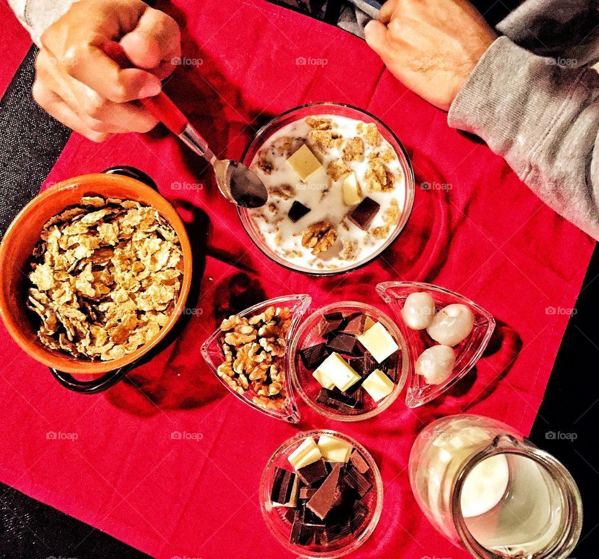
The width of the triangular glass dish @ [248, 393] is 9 centimetres.
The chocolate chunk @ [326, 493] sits 57 centimetres from the camera.
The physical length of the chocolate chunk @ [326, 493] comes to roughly 4 centimetres.
